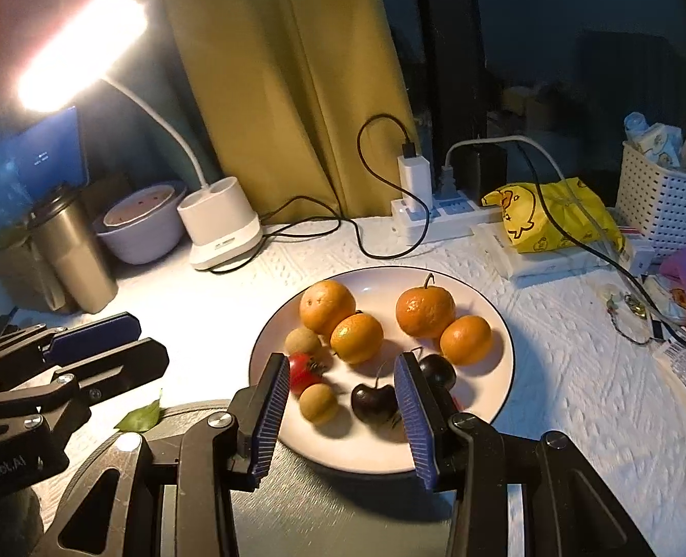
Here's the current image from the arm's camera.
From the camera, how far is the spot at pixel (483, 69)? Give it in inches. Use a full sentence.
The spot at pixel (483, 69) appears at a camera distance of 12 in.
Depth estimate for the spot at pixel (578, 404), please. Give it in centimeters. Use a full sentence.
Relative to the camera, the spot at pixel (578, 404) sits at a depth of 16 cm.
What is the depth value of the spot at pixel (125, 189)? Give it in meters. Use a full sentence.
In camera coordinates, the spot at pixel (125, 189) has a depth of 0.44 m.
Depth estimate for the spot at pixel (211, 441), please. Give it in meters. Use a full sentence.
Relative to the camera, the spot at pixel (211, 441) sits at a depth of 0.07 m.
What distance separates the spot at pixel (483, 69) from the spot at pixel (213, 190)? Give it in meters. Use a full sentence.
The 3D distance between the spot at pixel (483, 69) and the spot at pixel (213, 190) comes to 0.39 m.
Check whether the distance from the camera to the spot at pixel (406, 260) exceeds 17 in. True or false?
false
